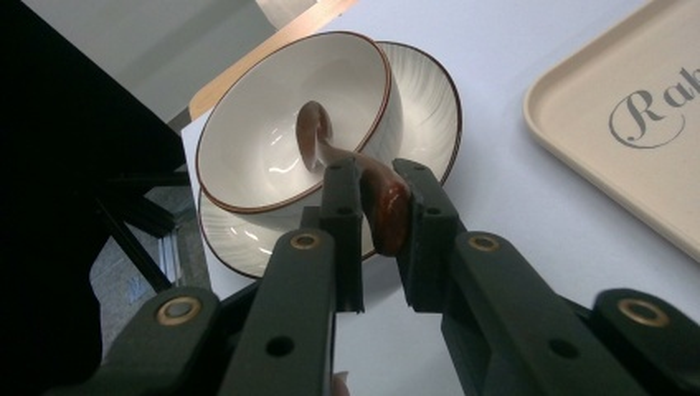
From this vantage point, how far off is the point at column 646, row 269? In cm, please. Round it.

Approximately 15cm

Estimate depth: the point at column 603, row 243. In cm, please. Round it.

Approximately 16cm

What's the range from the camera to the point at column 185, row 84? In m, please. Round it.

Approximately 1.56m

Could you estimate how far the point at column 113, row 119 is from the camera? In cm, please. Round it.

Approximately 104cm

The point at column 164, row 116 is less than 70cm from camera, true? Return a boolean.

False

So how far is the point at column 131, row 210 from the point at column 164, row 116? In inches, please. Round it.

Approximately 23in

